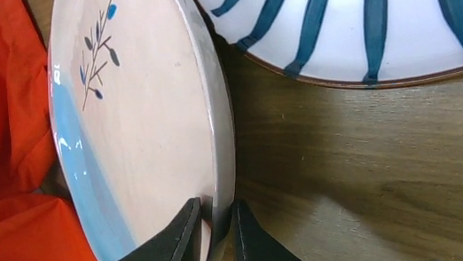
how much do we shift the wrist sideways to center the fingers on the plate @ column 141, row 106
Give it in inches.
Left by 1.8 inches

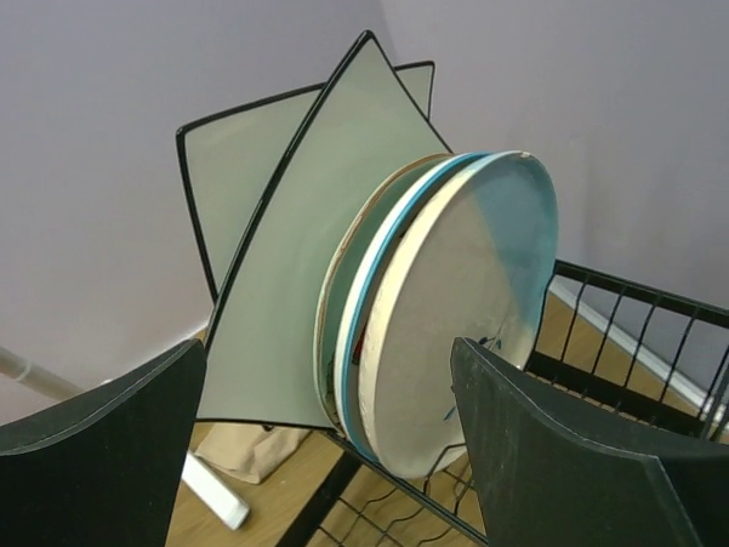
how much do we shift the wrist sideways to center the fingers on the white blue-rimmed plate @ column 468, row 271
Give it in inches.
Right by 3.2 inches

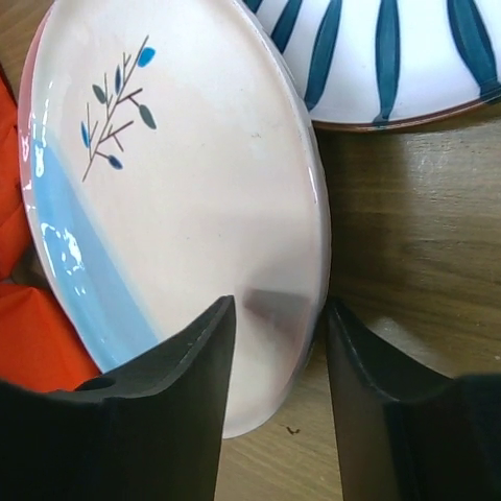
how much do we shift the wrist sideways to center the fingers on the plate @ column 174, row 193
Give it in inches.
Left by 1.8 inches

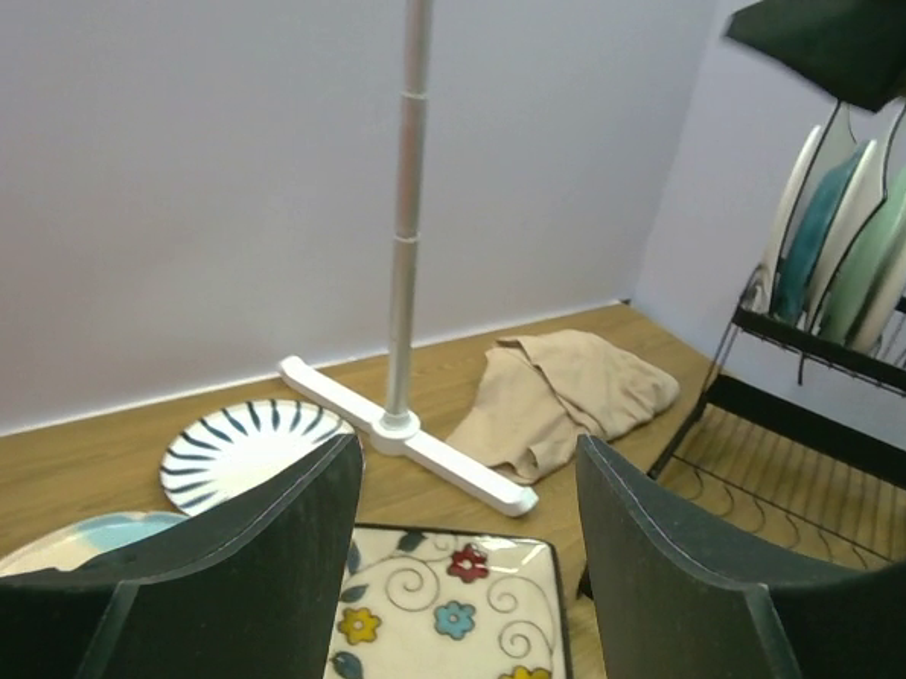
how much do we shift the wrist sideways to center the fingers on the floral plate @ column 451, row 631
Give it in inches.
Left by 1.1 inches

